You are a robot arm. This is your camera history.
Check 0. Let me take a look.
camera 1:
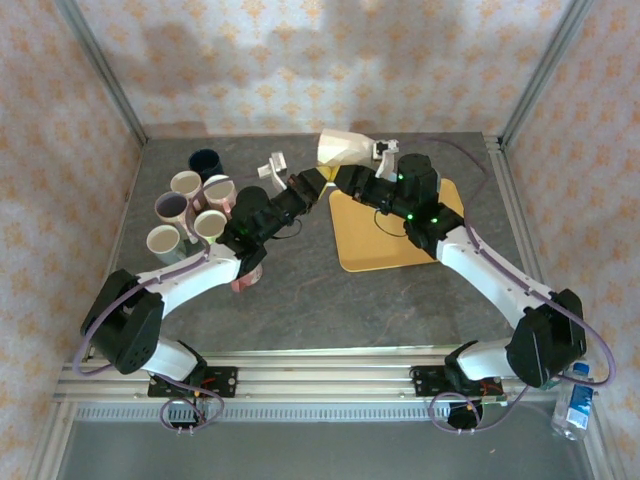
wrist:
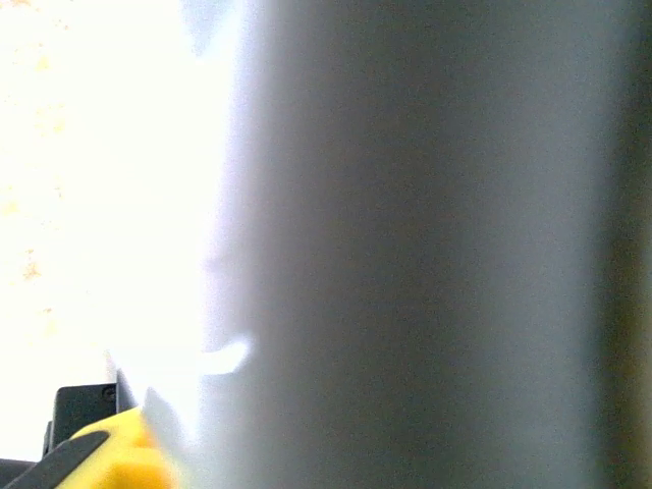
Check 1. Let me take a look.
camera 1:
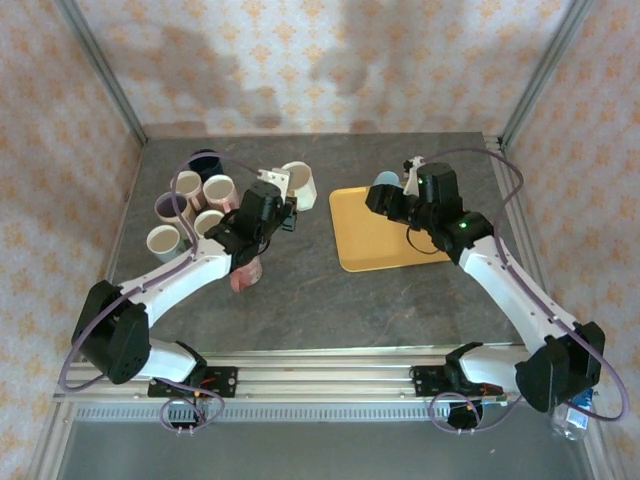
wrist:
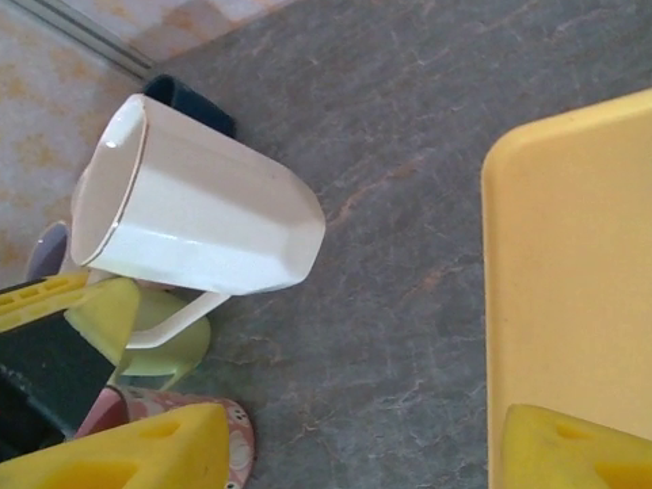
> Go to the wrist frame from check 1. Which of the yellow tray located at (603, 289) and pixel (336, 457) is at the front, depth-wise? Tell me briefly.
Looks like the yellow tray located at (603, 289).
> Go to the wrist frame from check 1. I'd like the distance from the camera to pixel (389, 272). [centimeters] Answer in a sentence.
It's 40.8 cm away.
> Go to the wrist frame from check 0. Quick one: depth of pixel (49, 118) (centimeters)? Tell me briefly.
About 59.0 cm.
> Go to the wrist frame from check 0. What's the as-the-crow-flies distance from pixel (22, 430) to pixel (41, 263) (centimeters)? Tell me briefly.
About 23.2 cm apart.
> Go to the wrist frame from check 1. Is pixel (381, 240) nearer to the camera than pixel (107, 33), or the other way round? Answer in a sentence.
Pixel (381, 240) is nearer.
